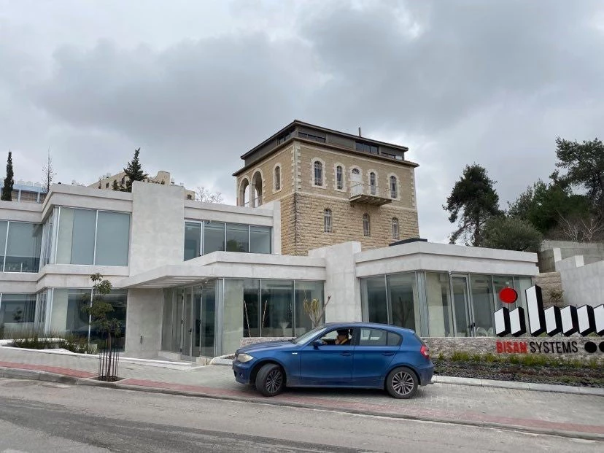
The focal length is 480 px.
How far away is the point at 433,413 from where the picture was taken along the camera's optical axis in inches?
328

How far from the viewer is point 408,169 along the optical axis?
107ft

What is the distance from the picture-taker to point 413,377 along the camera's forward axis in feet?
31.3

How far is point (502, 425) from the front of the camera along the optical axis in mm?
7750

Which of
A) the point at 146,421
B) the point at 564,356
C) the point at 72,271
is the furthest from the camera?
the point at 72,271

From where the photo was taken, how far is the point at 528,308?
1355cm

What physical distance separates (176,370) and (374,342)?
19.6 feet

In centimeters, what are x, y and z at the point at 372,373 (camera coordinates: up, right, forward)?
(-291, 139, 947)

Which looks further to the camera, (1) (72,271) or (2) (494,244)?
(2) (494,244)

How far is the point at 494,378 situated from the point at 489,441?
5034mm

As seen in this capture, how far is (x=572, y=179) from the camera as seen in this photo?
133 feet

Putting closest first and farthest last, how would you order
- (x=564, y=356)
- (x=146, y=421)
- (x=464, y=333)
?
(x=146, y=421), (x=564, y=356), (x=464, y=333)

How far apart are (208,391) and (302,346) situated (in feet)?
7.31

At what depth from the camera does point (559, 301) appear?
24281 mm

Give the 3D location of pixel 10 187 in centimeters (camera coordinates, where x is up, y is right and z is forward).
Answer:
(323, -2387, 3928)

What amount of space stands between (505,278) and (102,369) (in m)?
15.1

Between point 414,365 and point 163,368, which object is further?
point 163,368

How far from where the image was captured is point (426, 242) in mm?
16922

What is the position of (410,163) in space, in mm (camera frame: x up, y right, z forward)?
(4304, 7347, 32531)

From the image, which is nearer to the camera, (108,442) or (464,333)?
(108,442)

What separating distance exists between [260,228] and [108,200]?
7957 mm

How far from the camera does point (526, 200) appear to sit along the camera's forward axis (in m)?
45.6

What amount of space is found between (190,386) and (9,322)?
52.0ft
